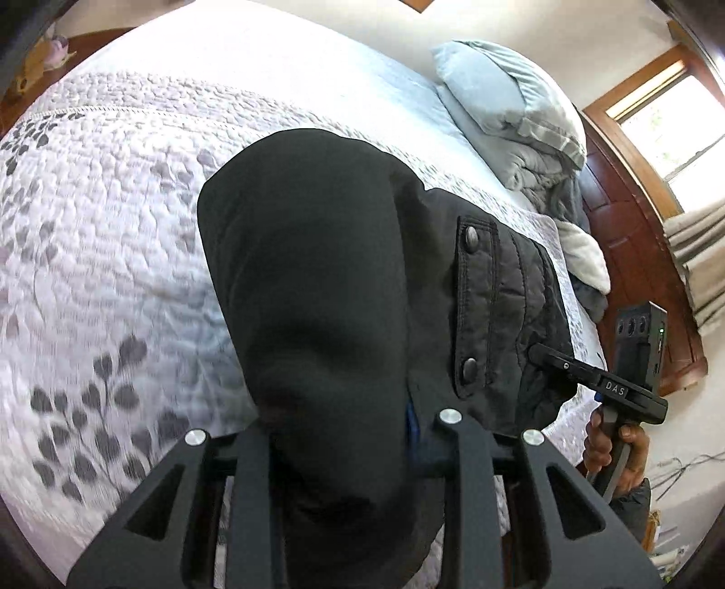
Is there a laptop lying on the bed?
No, I don't see a laptop on the bed.

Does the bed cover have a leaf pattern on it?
Yes, grey leaves.

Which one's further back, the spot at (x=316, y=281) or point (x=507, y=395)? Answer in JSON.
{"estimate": "point (x=507, y=395)"}

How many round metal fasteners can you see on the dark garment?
I can see two round metal fasteners on it.

